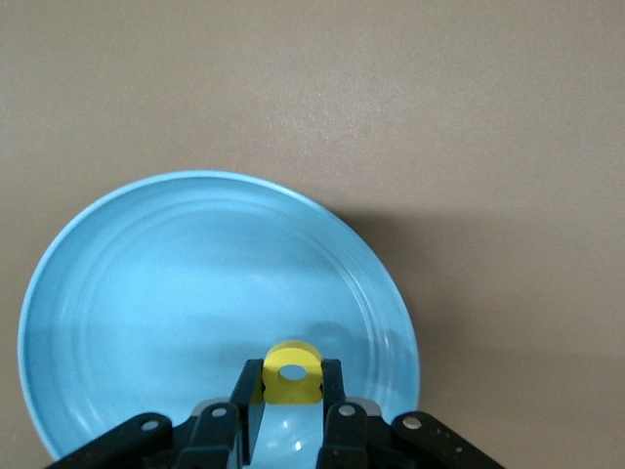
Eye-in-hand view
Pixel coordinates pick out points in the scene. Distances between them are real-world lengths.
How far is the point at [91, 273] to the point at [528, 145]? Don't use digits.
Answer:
nine inches
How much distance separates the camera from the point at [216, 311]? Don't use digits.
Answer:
eight inches
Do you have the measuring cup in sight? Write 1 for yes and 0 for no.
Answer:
0
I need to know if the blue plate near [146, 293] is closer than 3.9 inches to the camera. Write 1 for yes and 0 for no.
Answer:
0
